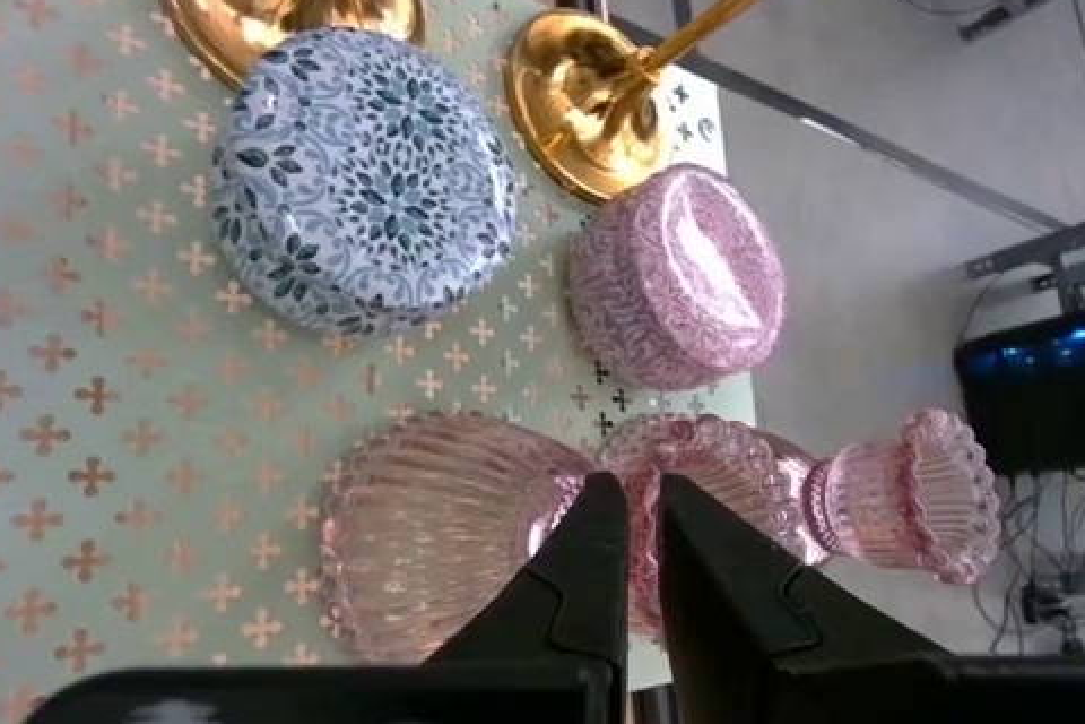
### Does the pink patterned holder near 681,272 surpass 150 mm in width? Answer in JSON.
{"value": false}

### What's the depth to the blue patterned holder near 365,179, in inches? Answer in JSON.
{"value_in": 6}

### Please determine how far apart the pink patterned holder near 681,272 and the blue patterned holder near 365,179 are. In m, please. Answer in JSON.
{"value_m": 0.09}

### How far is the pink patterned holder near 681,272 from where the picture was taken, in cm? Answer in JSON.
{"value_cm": 20}

